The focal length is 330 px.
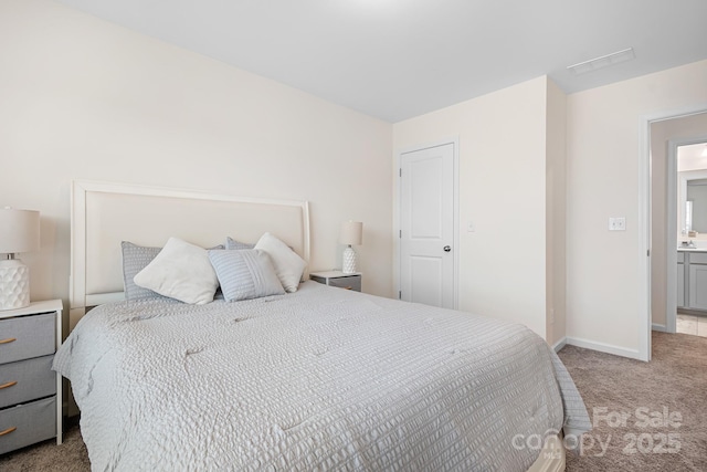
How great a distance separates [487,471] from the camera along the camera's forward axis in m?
1.03

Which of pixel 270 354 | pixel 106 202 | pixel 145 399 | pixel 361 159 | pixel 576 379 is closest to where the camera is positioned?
pixel 145 399

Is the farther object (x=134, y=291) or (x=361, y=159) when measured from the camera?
(x=361, y=159)

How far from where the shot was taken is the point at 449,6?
6.59 feet

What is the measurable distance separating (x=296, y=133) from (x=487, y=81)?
1.84 meters

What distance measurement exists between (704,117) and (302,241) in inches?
170

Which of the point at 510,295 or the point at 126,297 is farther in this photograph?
the point at 510,295

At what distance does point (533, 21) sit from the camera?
7.06ft

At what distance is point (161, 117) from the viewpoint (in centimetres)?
241

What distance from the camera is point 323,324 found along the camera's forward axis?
1568 mm

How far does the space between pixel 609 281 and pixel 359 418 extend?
10.9ft

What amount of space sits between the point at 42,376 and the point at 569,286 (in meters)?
4.13

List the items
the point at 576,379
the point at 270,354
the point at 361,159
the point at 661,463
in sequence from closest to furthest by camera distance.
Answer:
the point at 270,354 → the point at 661,463 → the point at 576,379 → the point at 361,159

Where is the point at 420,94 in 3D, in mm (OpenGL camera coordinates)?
(669, 1415, -3301)

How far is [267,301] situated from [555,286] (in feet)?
8.76

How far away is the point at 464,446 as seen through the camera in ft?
3.25

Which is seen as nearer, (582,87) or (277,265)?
(277,265)

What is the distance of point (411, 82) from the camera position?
3043 millimetres

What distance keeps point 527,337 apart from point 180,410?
4.59ft

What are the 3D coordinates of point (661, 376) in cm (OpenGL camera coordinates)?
(240, -110, -258)

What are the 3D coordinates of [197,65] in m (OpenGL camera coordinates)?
(-1.23, 1.33, -2.59)

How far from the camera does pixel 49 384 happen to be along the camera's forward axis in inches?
67.3

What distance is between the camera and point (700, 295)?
4312 mm
